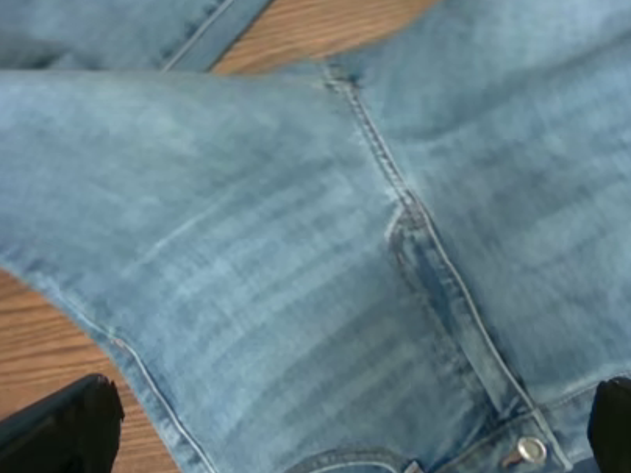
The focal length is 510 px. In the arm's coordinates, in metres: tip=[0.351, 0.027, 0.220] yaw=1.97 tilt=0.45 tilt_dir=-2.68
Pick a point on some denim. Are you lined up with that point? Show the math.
Denim: at (385, 238)
Where the gripper would land: (367, 280)
Gap right in the image ≈ 0.011 m
Gap up in the image ≈ 0.027 m
Image right, in the arm's axes = (cos(yaw), sin(yaw)) = (cos(1.97), sin(1.97)) = (-0.389, 0.921)
Image up, in the arm's axes = (-sin(yaw), cos(yaw)) = (-0.921, -0.389)
Move = gap right · image right + gap up · image up = 0.011 · (-0.389, 0.921) + 0.027 · (-0.921, -0.389) = (-0.029, 0.000) m
Target = tip + move = (0.351, 0.027) + (-0.029, 0.000) = (0.322, 0.027) m
Distance to move = √((-0.029)² + 0.000²) = 0.029 m
Lined up (within 0.02 m)? 0.029 ≥ 0.02, so no
